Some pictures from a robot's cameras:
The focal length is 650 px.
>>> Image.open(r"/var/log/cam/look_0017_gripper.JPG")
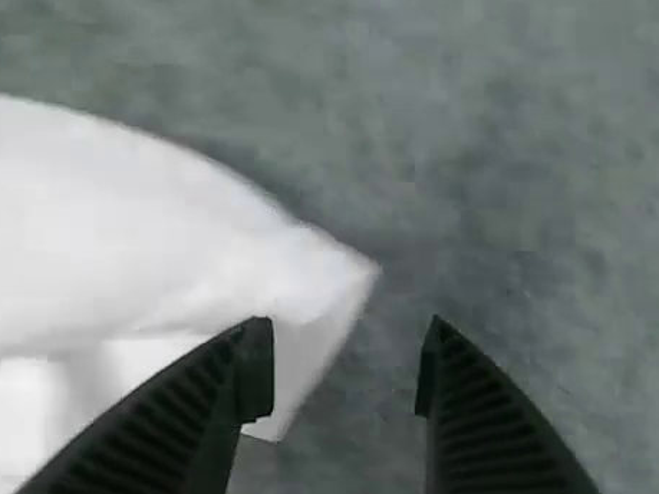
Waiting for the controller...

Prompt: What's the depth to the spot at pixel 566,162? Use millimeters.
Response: roughly 211 mm

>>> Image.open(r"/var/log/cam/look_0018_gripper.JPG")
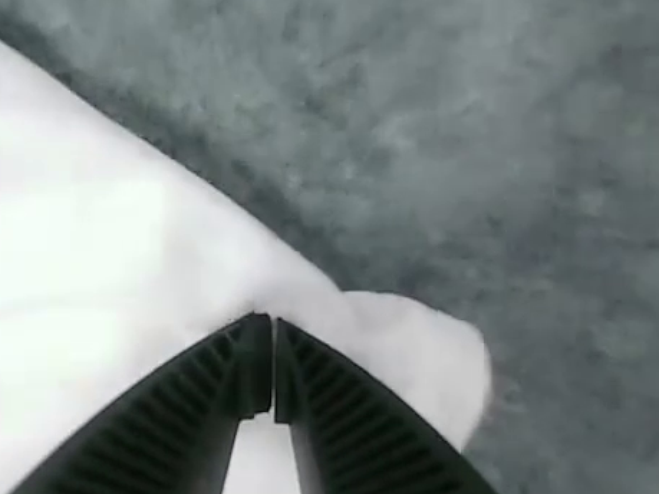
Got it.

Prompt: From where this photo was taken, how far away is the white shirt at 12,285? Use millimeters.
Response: roughly 121 mm

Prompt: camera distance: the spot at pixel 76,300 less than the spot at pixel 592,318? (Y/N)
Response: Y

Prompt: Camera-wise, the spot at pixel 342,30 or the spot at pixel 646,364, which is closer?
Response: the spot at pixel 342,30

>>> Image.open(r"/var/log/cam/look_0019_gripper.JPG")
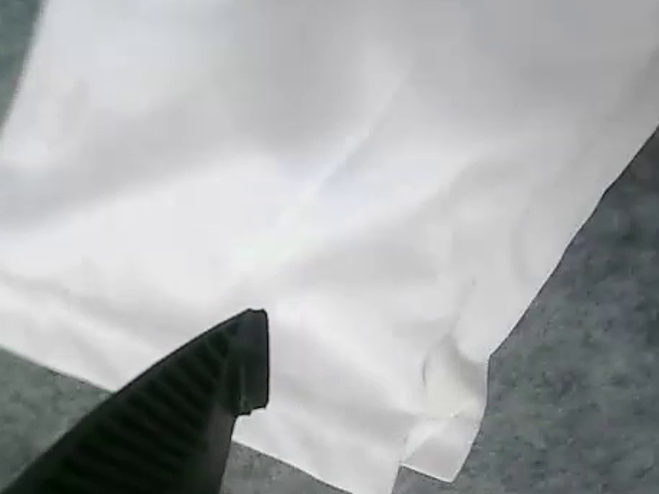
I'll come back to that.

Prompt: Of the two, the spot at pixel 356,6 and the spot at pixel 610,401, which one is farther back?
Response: the spot at pixel 610,401

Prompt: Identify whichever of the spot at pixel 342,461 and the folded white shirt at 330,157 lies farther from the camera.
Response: the spot at pixel 342,461

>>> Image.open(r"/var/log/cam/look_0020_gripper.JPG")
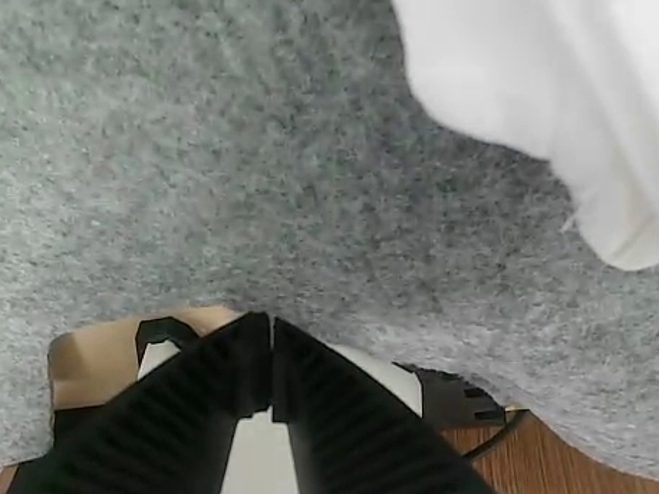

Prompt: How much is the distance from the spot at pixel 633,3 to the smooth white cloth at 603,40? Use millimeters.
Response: roughly 5 mm

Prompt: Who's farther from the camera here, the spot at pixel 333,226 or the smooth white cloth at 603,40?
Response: the spot at pixel 333,226

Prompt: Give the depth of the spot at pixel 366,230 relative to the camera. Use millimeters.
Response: roughly 171 mm

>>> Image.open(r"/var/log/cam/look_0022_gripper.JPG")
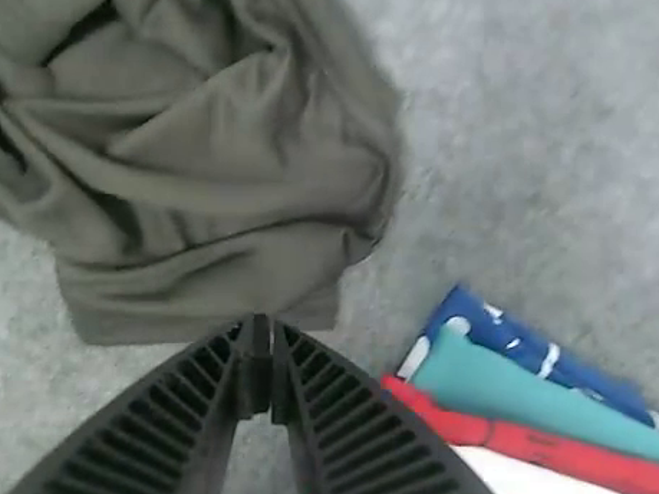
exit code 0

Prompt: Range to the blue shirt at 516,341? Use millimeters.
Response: roughly 321 mm

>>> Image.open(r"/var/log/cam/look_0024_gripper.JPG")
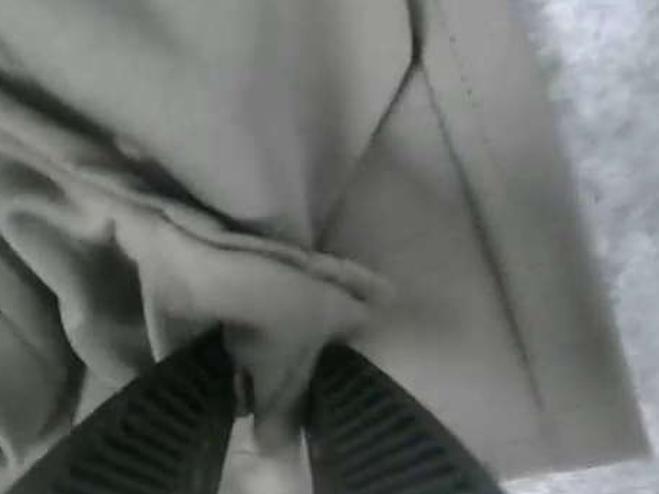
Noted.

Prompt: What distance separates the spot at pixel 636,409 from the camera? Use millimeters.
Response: roughly 147 mm

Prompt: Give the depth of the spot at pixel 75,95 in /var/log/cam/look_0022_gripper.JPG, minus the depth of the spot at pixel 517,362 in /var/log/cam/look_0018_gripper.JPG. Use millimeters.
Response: 122 mm

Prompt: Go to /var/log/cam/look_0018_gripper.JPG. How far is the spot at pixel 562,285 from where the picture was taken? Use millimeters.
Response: roughly 149 mm

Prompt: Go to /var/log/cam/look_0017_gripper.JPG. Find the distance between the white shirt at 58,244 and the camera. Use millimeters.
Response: roughly 149 mm

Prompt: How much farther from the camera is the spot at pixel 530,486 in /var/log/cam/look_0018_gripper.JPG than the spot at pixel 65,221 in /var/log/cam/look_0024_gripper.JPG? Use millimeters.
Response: 42 mm

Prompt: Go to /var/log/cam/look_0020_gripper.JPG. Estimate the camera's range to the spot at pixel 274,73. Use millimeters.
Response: roughly 144 mm

